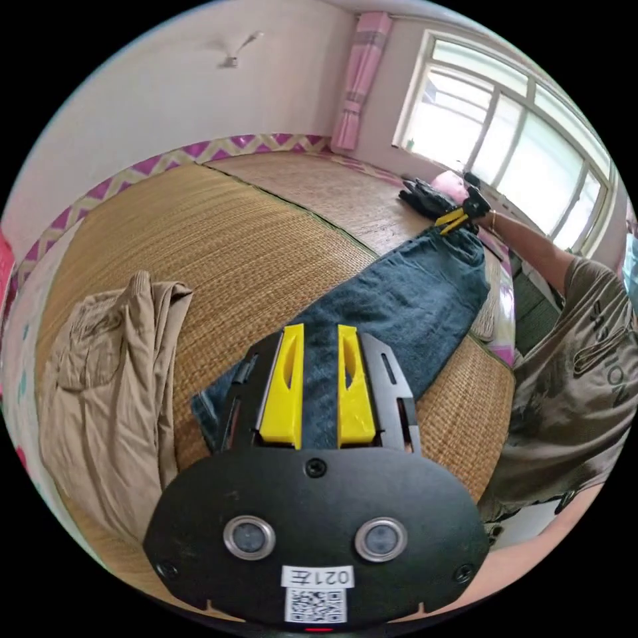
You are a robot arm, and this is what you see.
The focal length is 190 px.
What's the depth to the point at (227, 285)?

~41.6cm

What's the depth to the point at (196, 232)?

~52.9cm

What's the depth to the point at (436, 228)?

~80.2cm

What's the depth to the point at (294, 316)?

~39.8cm

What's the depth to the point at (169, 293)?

~32.3cm

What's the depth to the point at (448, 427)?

~30.3cm

